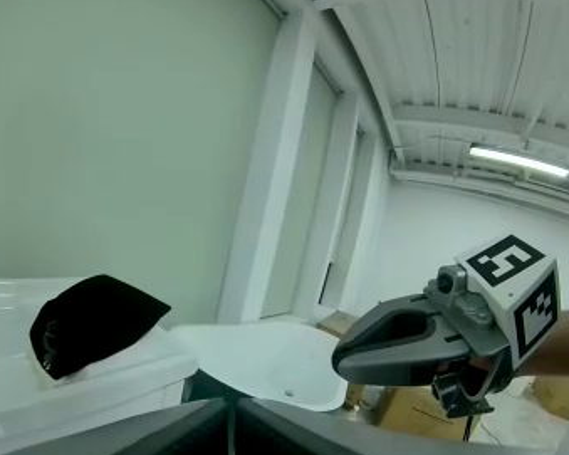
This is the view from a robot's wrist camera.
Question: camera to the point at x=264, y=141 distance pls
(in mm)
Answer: about 1411mm

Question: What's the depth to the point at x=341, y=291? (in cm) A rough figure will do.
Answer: about 278cm

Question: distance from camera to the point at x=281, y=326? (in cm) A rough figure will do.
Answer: about 150cm

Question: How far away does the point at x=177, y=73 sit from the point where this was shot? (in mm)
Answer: about 939mm

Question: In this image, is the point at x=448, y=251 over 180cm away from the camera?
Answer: yes

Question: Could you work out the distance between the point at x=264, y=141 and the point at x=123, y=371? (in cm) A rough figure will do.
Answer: about 131cm

